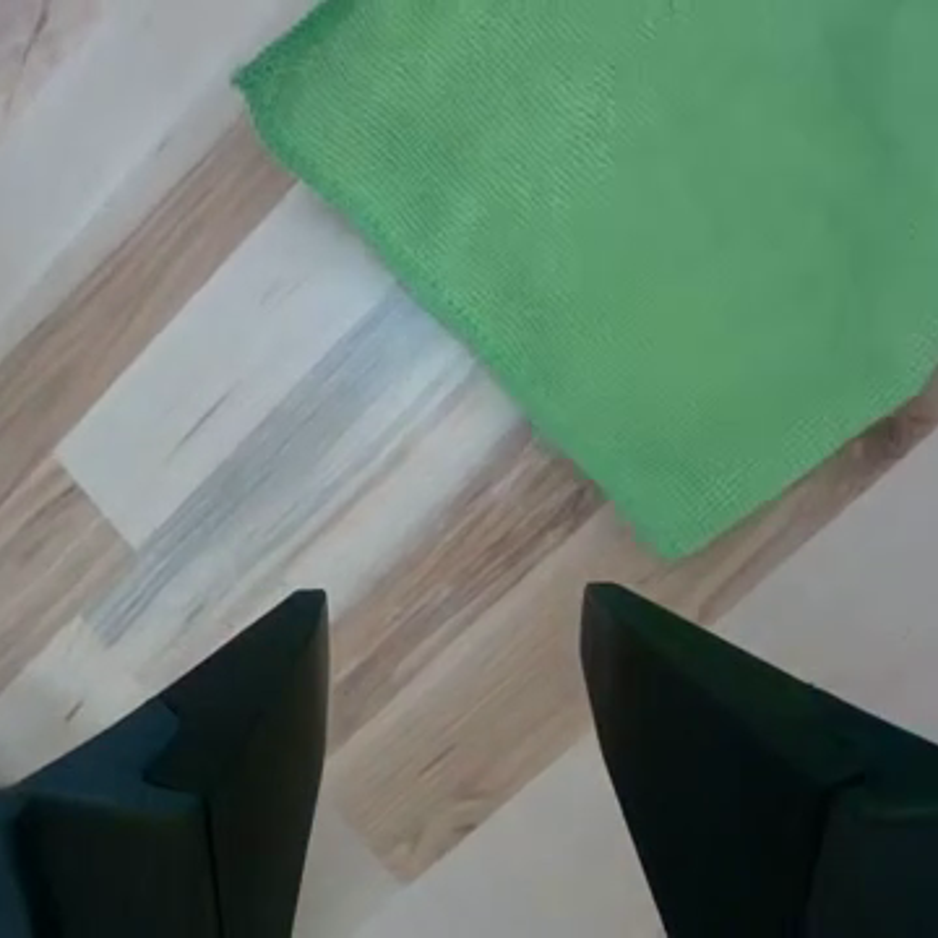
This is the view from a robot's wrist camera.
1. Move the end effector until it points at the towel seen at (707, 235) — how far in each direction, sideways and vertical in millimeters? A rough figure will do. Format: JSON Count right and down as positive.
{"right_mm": 81, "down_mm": -39}
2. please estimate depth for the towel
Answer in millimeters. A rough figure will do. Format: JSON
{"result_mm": 230}
